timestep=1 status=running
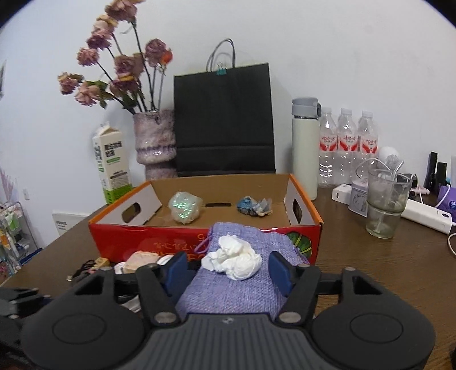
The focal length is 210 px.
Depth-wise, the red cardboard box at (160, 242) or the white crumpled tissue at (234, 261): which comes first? The white crumpled tissue.
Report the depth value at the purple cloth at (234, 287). 142 millimeters.
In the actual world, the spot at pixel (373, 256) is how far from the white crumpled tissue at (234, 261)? 242 millimeters.
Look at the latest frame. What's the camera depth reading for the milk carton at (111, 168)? 487 millimeters.
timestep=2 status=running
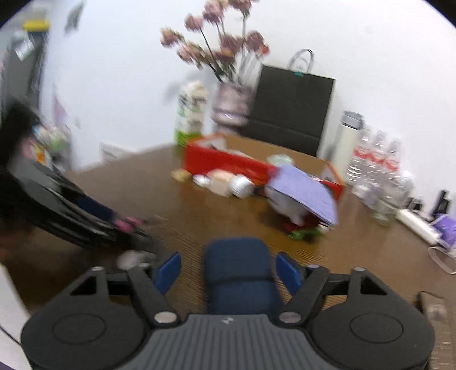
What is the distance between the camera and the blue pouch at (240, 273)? 176 millimeters.
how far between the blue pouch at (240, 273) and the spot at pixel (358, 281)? 116 millimeters.
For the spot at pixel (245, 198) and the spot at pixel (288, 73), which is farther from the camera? The spot at pixel (288, 73).
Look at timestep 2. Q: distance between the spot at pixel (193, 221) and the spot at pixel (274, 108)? 491 millimeters.
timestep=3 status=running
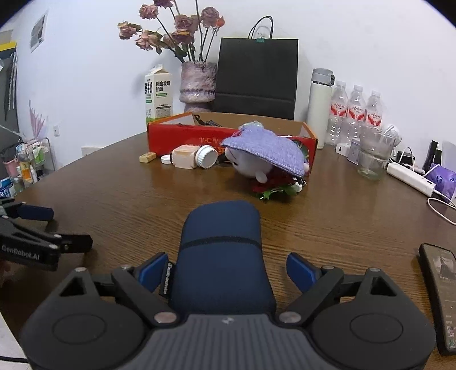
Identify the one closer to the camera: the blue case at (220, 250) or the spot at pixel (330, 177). The blue case at (220, 250).
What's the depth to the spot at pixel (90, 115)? 942 millimeters.
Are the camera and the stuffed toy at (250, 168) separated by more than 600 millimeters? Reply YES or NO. NO.
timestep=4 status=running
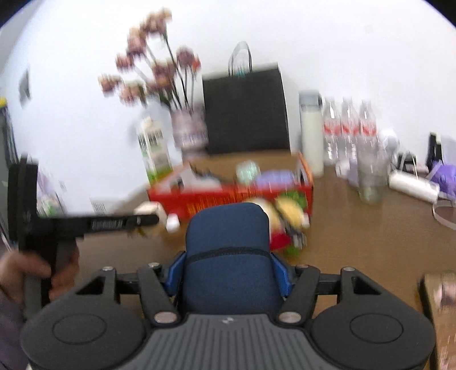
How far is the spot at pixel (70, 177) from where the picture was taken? 1167 millimeters.
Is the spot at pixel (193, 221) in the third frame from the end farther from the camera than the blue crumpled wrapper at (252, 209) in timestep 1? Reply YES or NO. NO.
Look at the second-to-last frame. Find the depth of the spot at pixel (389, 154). 346 millimeters.
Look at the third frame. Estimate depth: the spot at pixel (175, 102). 767 millimeters.
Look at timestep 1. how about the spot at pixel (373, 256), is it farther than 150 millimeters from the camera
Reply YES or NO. YES.
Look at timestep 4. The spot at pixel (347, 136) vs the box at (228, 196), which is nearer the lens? The box at (228, 196).
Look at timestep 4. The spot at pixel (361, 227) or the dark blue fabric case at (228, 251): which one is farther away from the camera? The spot at pixel (361, 227).
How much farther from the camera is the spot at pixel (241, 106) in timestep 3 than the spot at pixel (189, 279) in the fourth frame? 495 millimeters.
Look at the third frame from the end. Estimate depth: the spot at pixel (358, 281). 74 millimeters.
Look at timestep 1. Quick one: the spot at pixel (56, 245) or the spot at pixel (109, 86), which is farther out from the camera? The spot at pixel (109, 86).
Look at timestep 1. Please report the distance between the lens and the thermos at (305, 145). 421 millimeters.
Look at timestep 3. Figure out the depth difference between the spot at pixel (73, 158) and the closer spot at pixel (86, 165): 790 millimeters.
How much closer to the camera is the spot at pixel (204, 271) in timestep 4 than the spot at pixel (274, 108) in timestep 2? 501 millimeters.
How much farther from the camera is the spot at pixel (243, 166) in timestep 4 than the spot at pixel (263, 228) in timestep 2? 218 millimeters.
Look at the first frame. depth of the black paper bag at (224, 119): 474 millimeters.
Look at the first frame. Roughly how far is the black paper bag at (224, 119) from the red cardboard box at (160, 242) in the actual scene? 341 millimeters.
